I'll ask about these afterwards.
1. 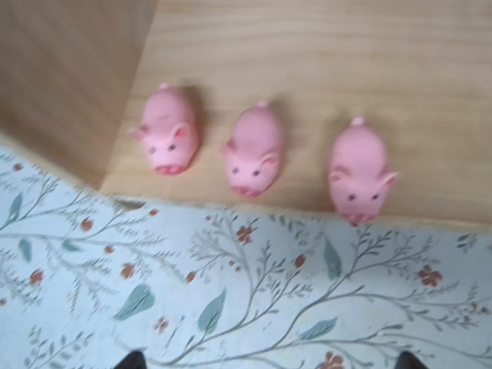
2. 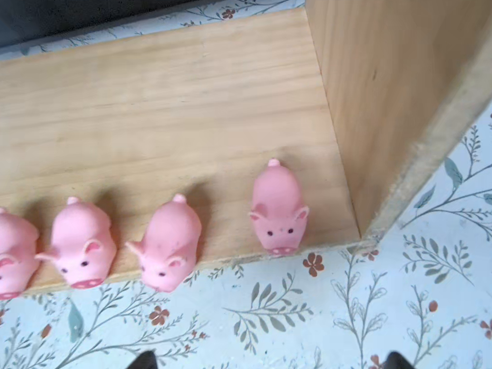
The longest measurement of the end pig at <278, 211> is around 4.7 cm.
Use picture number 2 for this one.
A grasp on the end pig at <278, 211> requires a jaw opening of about 3.3 cm.
